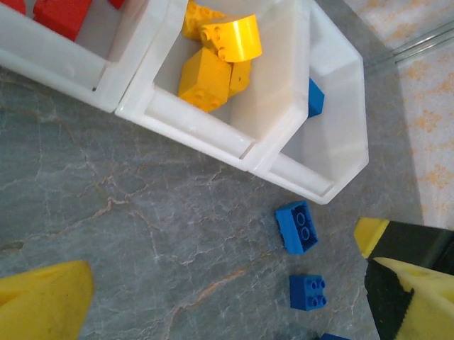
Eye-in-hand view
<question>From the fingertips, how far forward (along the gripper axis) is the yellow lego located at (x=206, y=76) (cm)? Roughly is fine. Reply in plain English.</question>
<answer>In the pointing direction, the distance still to close between the jaws and the yellow lego located at (x=206, y=76) is 17 cm.</answer>
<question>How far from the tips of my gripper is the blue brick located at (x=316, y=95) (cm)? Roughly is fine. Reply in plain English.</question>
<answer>The gap from the gripper tips to the blue brick located at (x=316, y=95) is around 29 cm.</answer>
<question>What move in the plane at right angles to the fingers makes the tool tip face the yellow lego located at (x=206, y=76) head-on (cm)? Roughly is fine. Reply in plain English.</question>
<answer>For a straight-on approach to the yellow lego located at (x=206, y=76), shift the end effector 2 cm left and 4 cm up.</answer>
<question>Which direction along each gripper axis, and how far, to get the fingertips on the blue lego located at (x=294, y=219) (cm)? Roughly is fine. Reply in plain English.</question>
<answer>The TCP reaches the blue lego located at (x=294, y=219) after a tool-frame translation of 7 cm right, 10 cm down and 17 cm forward.</answer>
